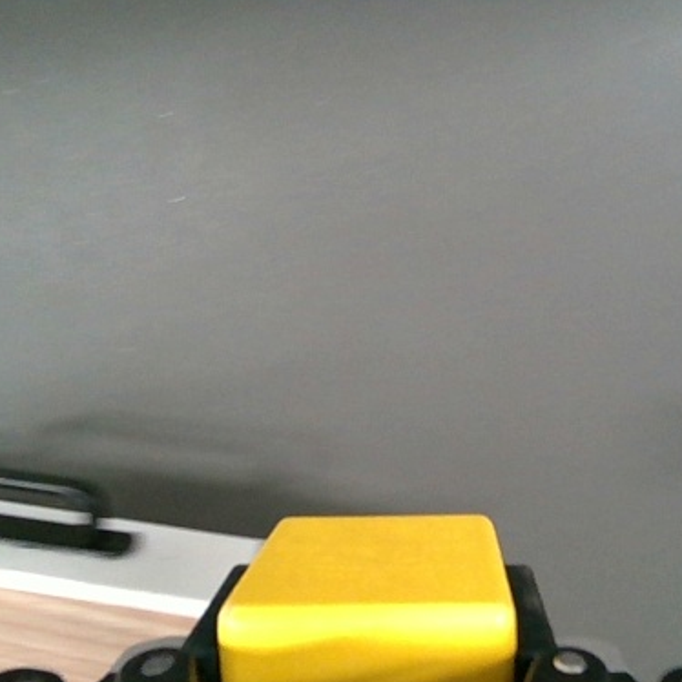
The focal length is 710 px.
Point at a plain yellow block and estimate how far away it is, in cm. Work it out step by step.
Position in the image: (369, 633)
Endpoints: (219, 656), (513, 656)
Apparent size = 513 − 219 = 294 px
True size ≈ 4.9 cm
Depth = focal length × true size ÷ apparent size = 710 × 4.9 ÷ 294 = 11.8 cm
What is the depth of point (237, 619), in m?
0.117
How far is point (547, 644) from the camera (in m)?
0.123
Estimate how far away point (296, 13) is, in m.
0.457
